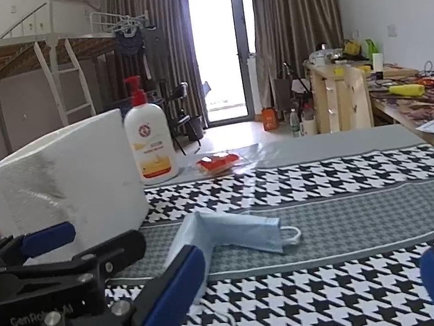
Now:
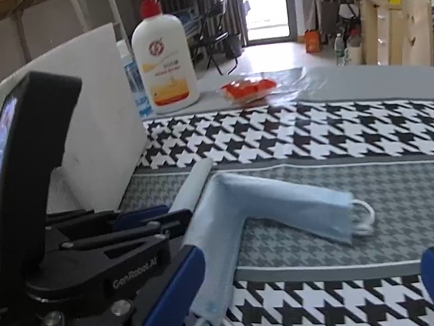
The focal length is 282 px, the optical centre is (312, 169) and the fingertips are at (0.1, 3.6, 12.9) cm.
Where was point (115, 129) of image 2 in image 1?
[123, 191]
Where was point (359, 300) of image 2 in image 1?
[278, 284]
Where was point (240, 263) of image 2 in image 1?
[212, 271]
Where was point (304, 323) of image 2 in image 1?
[242, 300]
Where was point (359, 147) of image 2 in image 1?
[301, 194]
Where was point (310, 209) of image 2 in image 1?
[254, 229]
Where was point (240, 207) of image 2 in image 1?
[210, 234]
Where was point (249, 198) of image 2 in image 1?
[215, 226]
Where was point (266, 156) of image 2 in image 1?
[235, 207]
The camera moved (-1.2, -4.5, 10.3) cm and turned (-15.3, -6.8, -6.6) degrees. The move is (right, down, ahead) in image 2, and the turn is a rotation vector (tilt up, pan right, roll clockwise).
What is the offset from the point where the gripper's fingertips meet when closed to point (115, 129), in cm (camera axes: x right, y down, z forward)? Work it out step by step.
Same point in image 1: (123, 191)
Lens distortion: significant, but it mostly cancels in the depth
Corrected for the turn = (123, 191) rotated by (15.3, 6.8, 6.6) degrees = (167, 97)
Parallax in x = 167 - 115 = 52 px
Pixels from centre = 167 - 312 = -145 px
Depth = (focal length * move right - pixels from centre * move ahead) / parallax = (282 * (-1.2) - (-145) * 10.3) / 52 = (-338.4 - (-1493.5)) / 52 = 1155.1 / 52 = 22.2 cm
Right of the camera: about -19.1 cm
Down from the camera: about -3.9 cm
Offset = (right, down, depth) - fingertips = (-19.1, -3.9, 22.2) - (0.1, 3.6, 12.9) = (-19.2, -7.5, 9.3) cm
Between the fingers? no
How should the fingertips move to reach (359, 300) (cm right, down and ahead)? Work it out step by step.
Same point in image 1: (278, 284)
Lens distortion: significant, but it mostly cancels in the depth
Corrected for the turn = (278, 284) rotated by (15.3, 6.8, 6.6) degrees = (305, 200)
Parallax in y = 200 - 300 = -100 px
Pixels from centre = 200 - 169 = 31 px
Depth = (focal length * move down - pixels from centre * move ahead) / parallax = (282 * (-4.5) - 31 * 10.3) / (-100) = (-1269 - 319.3) / (-100) = -1588.3 / (-100) = 15.9 cm
Right of the camera: about 2.9 cm
Down from the camera: about 8.1 cm
Offset = (right, down, depth) - fingertips = (2.9, 8.1, 15.9) - (0.1, 3.6, 12.9) = (2.8, 4.5, 3.0) cm
Between the fingers? no
